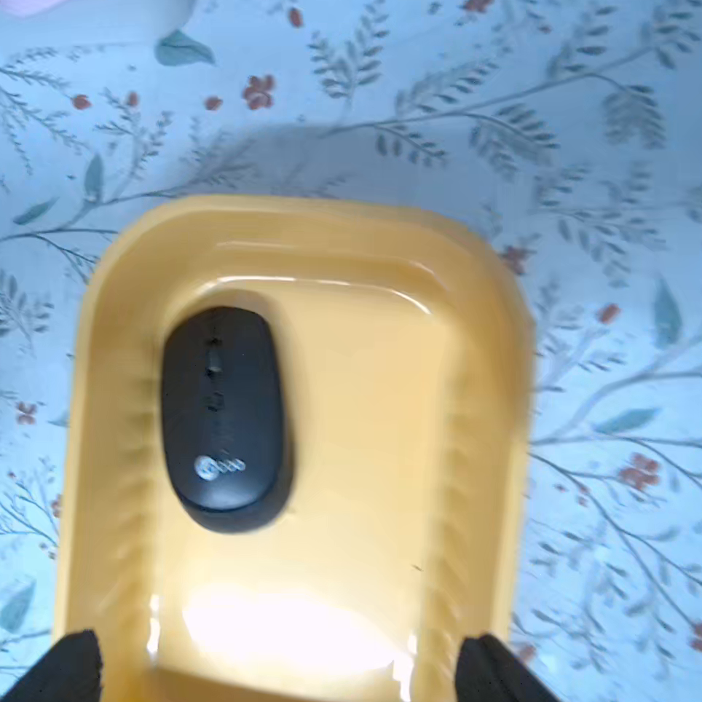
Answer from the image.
### After spinning the image half a turn, is the black mouse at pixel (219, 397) on the right-hand side?
yes

### Would the test x > width / 2 evaluate to true for the black mouse?
no

